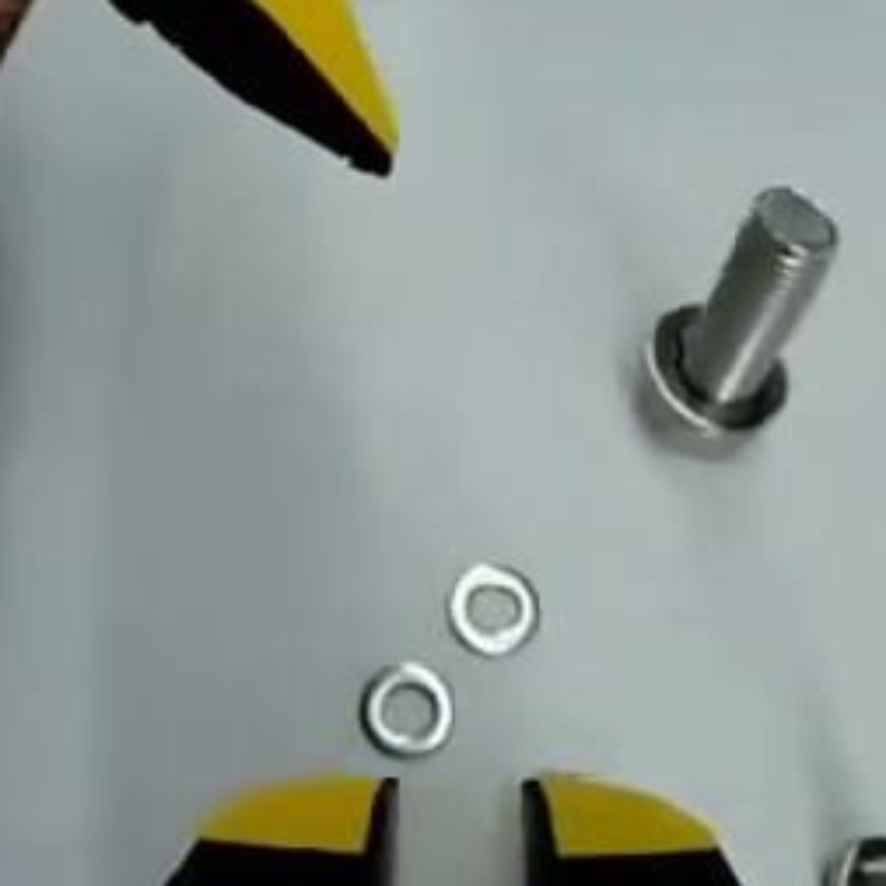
The physical width of the small washer @ (411,677) comes out to 1.9 cm.
From the lens, the small washer @ (411,677) is about 14.9 cm away.
